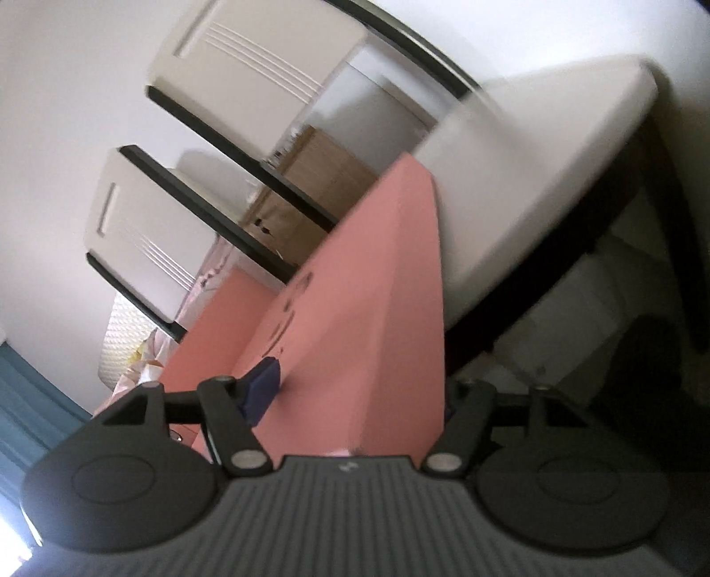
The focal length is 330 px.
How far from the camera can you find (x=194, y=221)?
59.0 centimetres

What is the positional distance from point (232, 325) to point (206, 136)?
33.5 centimetres

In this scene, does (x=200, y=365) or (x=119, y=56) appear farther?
(x=119, y=56)

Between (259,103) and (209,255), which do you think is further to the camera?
(209,255)

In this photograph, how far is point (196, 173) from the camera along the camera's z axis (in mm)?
1376

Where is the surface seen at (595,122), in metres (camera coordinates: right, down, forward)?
(0.144, -0.097, 0.134)

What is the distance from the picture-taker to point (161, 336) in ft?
4.12

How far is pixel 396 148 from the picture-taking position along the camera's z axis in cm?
133.0

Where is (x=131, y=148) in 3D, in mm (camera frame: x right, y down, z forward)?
(-450, -291, 532)

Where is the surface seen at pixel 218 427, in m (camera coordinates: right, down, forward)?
(-0.030, 0.032, 0.068)

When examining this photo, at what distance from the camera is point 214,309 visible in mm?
471

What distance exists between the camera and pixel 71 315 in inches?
70.23

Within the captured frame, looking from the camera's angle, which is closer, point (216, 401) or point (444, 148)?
point (216, 401)

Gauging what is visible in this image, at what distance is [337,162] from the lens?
0.97m

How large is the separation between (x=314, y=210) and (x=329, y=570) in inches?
21.34

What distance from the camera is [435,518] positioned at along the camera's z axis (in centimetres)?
4.3

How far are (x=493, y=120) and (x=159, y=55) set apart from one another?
0.60 metres

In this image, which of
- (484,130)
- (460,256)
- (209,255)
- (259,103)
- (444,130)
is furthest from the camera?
(209,255)

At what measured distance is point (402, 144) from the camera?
1321 mm

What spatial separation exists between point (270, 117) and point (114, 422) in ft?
1.74

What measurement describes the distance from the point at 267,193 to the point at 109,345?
1722 millimetres

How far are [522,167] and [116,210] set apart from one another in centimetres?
76.0

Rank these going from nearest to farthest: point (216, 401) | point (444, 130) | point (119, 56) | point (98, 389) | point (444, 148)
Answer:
point (216, 401) < point (444, 148) < point (444, 130) < point (119, 56) < point (98, 389)
